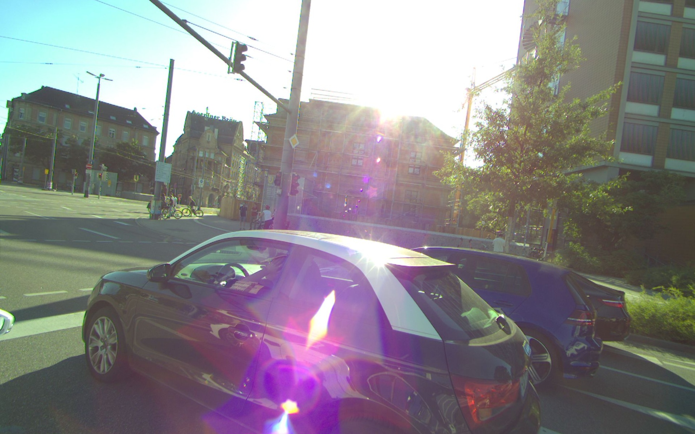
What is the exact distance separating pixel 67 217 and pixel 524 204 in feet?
67.8

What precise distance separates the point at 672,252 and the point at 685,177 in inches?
206

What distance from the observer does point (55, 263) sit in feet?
23.8

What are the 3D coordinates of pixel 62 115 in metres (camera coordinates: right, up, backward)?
(-58.61, 21.85, -72.99)

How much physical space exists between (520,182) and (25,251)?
480 inches

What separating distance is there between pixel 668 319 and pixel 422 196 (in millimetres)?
30641

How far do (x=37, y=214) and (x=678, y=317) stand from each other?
24742mm

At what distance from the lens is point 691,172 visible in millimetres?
26411

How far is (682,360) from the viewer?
647cm

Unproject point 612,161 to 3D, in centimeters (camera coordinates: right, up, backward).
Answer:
(586, 141, -794)

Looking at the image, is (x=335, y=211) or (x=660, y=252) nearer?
(x=660, y=252)

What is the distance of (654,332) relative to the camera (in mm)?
7725

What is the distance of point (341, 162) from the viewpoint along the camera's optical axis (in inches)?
1473

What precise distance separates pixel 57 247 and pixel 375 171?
30365 millimetres

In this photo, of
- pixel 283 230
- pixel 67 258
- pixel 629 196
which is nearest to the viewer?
pixel 283 230

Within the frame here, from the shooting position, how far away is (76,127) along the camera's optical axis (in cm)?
7473

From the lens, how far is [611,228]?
24.7 metres

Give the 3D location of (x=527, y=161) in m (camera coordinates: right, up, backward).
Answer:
(4.32, 1.52, -8.65)

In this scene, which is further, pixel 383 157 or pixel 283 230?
pixel 383 157

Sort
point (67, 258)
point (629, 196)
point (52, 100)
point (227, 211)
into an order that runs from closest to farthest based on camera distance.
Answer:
1. point (67, 258)
2. point (629, 196)
3. point (227, 211)
4. point (52, 100)

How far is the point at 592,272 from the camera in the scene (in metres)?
22.1

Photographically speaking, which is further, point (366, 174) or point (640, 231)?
point (366, 174)

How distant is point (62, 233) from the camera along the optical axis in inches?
484
